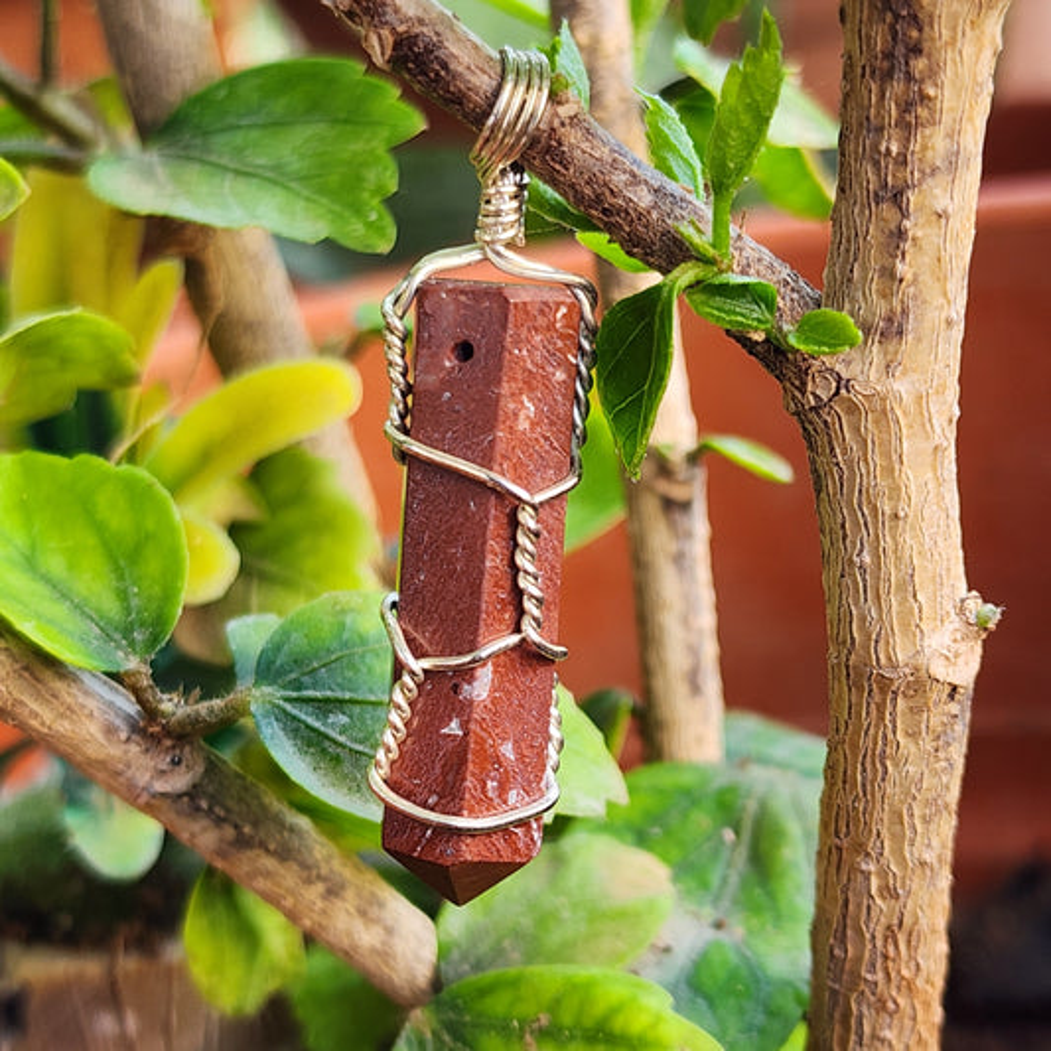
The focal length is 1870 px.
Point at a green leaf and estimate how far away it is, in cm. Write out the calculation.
Position in the image: (275, 154)
Opposite edges: (89, 174), (420, 127)
Size in pixels = √((420 - 89)² + (174 - 127)²) = 334 px
True size ≈ 2.6 cm
Distance from the camera = focal length × true size / size in pixels = 1870 × 2.6 / 334 = 14.6 cm
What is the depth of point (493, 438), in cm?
11.5
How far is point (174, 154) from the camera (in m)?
0.15
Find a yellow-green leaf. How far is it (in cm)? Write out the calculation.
Position in the image: (251, 422)
Opposite edges: (154, 474), (351, 369)
Size in pixels = √((351 - 154)² + (474 - 369)²) = 223 px
True size ≈ 1.9 cm
Distance from the camera = focal length × true size / size in pixels = 1870 × 1.9 / 223 = 15.9 cm
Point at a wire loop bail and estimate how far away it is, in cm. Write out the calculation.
Position in the image: (509, 146)
Opposite edges: (491, 243), (525, 52)
Size in pixels = √((525 - 491)² + (243 - 52)²) = 194 px
True size ≈ 1.2 cm
Distance from the camera = focal length × true size / size in pixels = 1870 × 1.2 / 194 = 11.6 cm
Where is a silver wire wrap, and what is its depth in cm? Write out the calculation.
Position in the image: (399, 302)
Opposite edges: (452, 829), (511, 54)
Size in pixels = √((511 - 452)² + (829 - 54)²) = 777 px
True size ≈ 4.9 cm
Distance from the camera = focal length × true size / size in pixels = 1870 × 4.9 / 777 = 11.8 cm
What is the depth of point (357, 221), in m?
0.14
